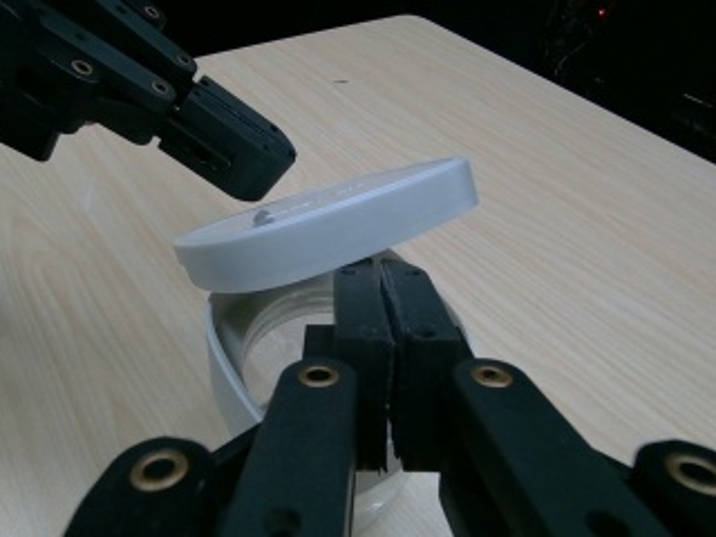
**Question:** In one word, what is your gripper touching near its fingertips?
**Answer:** Lid

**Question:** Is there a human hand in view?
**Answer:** No, there is no human hand in view.

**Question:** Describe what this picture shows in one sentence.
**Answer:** Black gripper fingers reach toward a round, clear-bottomed container with a pale lid tilted on top of it, on a light wood-grain table, with another black robot gripper nearby at the upper left.

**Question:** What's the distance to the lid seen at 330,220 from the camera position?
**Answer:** Somewhere near 94 mm.

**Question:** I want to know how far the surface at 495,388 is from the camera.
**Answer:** 70 mm, roughly.

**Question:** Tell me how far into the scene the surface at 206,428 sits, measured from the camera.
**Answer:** About 223 mm from the camera.

